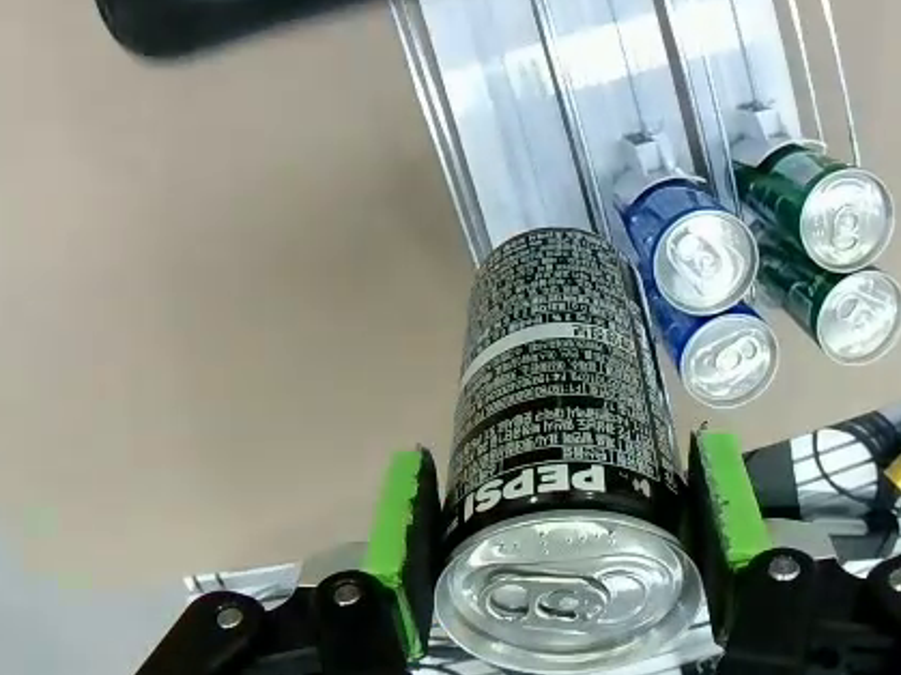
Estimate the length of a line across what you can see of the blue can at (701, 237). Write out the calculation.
Physical span ≈ 4.8 cm
Endpoints: (652, 278), (730, 214)
Span in the image = √((730 - 652)² + (278 - 214)²) = 101 px
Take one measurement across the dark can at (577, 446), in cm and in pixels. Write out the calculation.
Physical span ≈ 4.4 cm
Endpoints: (450, 468), (671, 431)
Span in the image = √((671 - 450)² + (468 - 431)²) = 224 px
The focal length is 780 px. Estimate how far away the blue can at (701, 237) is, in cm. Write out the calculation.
Distance = focal length × physical span / span in the image = 780 × 4.8 / 101 = 37.1 cm
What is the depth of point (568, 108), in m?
0.470
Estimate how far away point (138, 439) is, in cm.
54.5
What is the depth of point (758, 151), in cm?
43.1
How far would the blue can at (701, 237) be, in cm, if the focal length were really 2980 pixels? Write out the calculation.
Distance = focal length × physical span / span in the image = 2980 × 4.8 / 101 = 141.6 cm
